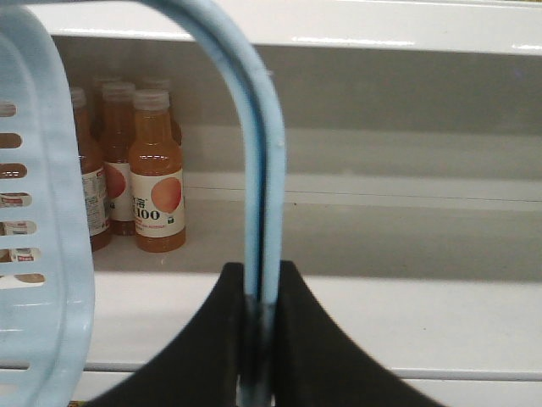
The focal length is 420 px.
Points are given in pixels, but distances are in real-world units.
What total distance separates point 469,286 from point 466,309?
0.052m

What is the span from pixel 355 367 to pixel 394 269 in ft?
1.582

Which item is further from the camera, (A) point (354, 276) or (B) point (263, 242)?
(A) point (354, 276)

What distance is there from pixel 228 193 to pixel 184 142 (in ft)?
0.374

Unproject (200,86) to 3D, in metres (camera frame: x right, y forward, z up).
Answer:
(-0.097, 0.624, 0.150)

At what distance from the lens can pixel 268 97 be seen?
0.090 metres

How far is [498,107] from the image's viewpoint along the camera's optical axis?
24.97 inches

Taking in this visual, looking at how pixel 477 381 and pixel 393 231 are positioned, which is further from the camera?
pixel 393 231

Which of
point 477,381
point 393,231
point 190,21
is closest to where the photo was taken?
point 190,21

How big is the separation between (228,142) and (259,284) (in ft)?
1.883

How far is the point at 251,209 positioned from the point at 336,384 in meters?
0.046

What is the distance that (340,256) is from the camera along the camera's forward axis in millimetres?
545

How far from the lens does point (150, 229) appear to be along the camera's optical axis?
1.747 ft

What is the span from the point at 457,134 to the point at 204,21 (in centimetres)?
65.4

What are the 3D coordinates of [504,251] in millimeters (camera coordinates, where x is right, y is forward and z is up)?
(324, 573, -87)

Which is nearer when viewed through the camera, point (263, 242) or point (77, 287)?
point (263, 242)

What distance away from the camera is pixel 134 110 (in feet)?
1.640

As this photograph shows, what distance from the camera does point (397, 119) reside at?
0.641m

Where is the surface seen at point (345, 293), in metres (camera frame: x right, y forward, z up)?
(0.091, 0.473, -0.121)

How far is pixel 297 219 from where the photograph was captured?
2.073 feet

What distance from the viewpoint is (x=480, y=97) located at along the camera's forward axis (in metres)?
0.629

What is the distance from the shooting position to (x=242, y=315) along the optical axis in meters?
0.088

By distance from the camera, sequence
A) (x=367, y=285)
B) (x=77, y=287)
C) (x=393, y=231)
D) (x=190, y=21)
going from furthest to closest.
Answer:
(x=393, y=231), (x=367, y=285), (x=77, y=287), (x=190, y=21)
